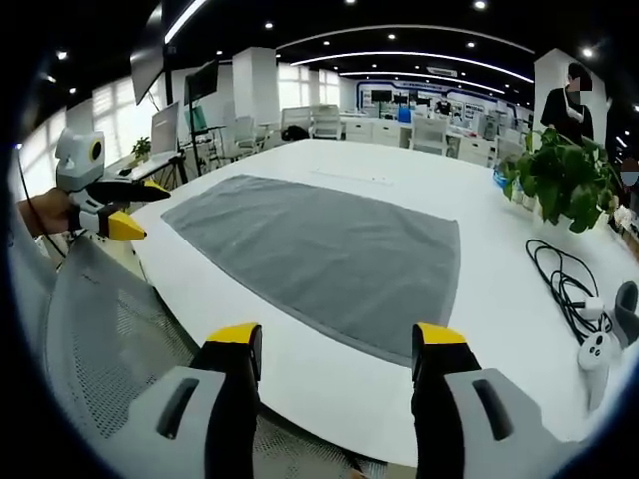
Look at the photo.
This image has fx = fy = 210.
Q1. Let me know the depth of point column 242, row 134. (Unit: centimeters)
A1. around 317.7 centimeters

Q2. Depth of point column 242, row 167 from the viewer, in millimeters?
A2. around 814 millimeters

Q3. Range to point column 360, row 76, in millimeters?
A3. around 5587 millimeters

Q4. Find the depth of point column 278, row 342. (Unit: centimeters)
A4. around 21.1 centimeters

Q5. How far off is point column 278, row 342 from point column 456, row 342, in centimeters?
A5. around 19.4 centimeters

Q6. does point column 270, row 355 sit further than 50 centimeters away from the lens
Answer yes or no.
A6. no

